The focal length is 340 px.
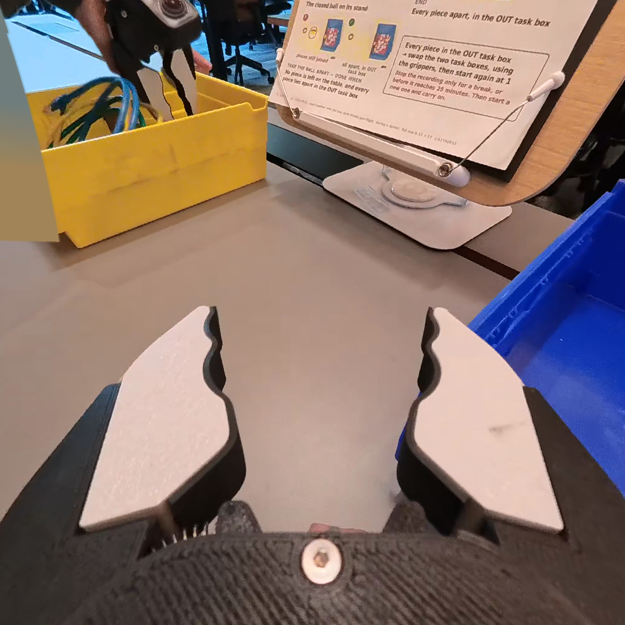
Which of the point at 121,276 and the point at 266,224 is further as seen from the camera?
the point at 266,224

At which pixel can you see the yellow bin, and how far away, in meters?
[155,169], 0.377 meters

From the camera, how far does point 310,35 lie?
373mm

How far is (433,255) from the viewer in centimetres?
37.7

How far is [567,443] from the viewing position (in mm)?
70

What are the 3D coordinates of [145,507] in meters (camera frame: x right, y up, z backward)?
(-0.030, -0.035, -0.060)

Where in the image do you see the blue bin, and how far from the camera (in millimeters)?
(614, 360), 269 millimeters

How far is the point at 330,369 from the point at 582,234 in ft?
0.731

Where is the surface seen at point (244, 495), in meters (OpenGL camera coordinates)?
(-0.042, -0.113, -0.204)

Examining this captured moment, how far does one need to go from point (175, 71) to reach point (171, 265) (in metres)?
0.275

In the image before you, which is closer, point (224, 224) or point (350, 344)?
point (350, 344)

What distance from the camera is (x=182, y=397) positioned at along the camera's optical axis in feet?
0.273

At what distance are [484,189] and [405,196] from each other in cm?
17.0

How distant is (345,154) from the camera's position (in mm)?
575

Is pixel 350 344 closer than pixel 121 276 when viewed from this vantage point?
Yes

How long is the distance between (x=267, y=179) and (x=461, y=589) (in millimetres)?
525

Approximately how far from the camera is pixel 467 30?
11.05 inches

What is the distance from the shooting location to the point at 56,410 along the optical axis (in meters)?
0.246

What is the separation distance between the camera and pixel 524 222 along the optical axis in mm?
425
